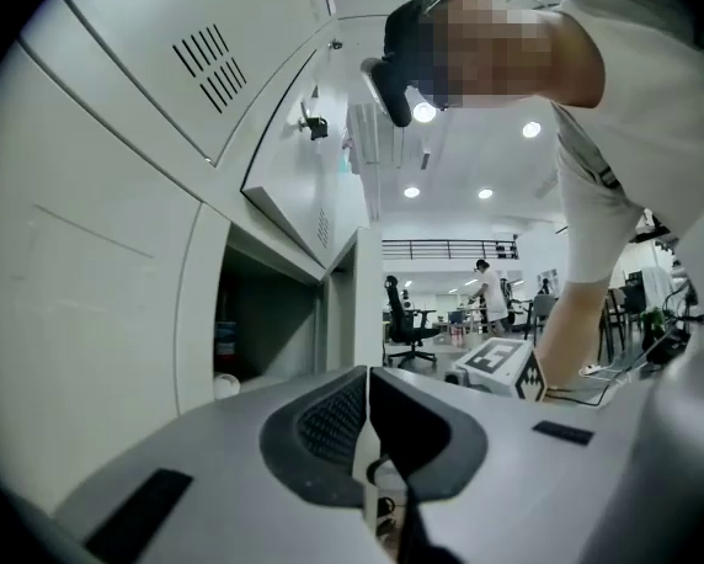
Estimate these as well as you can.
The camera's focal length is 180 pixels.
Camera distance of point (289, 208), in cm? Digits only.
20.0
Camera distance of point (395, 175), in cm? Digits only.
538.3
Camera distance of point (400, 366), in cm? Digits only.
200.8
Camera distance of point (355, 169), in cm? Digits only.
464.0
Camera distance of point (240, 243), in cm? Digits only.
16.7
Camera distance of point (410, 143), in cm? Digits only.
419.6
